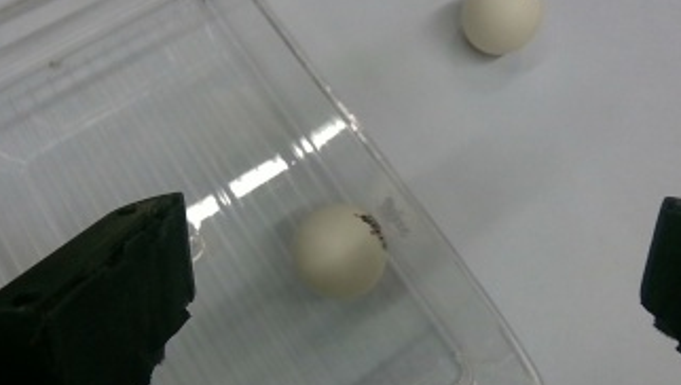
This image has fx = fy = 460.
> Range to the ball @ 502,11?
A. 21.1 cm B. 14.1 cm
A.
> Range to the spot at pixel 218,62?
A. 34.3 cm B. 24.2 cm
B.
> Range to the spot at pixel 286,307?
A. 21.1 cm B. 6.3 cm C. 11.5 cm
A.
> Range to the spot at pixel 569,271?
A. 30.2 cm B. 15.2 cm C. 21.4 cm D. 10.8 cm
C.
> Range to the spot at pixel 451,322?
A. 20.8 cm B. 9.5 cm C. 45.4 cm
A.
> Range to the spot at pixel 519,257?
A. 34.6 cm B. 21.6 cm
B.
